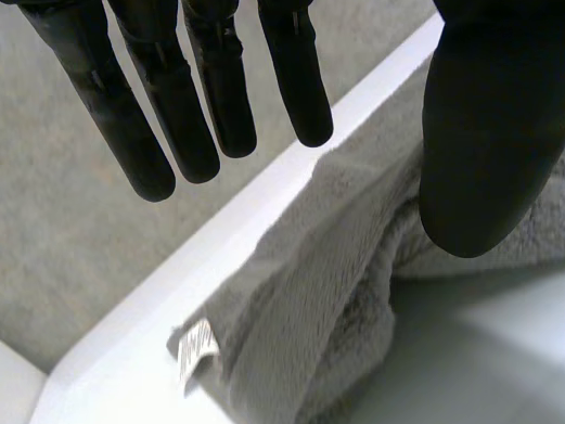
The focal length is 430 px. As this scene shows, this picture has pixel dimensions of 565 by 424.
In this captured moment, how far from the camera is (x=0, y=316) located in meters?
0.573

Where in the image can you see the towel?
(315, 316)

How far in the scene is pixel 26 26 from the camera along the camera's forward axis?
21.19 inches

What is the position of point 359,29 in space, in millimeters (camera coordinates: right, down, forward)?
(122, -289, 677)

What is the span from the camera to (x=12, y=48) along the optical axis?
0.536m

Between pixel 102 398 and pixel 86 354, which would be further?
pixel 86 354

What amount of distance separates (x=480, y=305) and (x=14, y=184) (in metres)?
0.586

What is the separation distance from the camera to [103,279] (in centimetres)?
60.8

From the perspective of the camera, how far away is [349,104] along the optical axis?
0.601m

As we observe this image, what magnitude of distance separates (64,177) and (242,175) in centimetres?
24.6

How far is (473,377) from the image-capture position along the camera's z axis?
0.147 m

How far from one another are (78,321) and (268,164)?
0.360 metres

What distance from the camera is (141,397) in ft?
1.029

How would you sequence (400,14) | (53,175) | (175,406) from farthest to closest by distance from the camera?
1. (400,14)
2. (53,175)
3. (175,406)

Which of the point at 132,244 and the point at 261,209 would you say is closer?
the point at 261,209

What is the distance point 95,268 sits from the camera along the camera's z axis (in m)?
0.603

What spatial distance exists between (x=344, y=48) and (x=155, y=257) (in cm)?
43.5

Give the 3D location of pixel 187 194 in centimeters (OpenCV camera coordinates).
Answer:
(-14.0, -2.5, 62.8)
